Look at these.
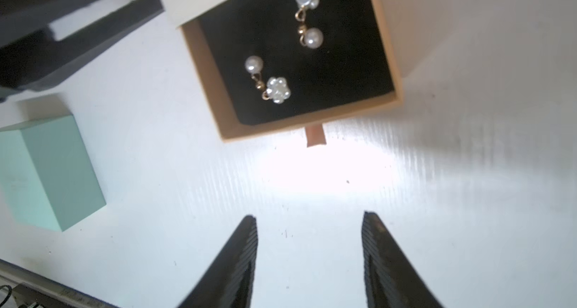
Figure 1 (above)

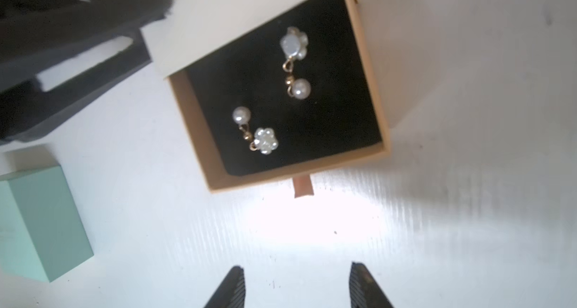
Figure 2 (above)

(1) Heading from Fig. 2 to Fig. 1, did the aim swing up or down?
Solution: down
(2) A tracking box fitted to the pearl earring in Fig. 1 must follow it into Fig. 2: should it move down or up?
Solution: down
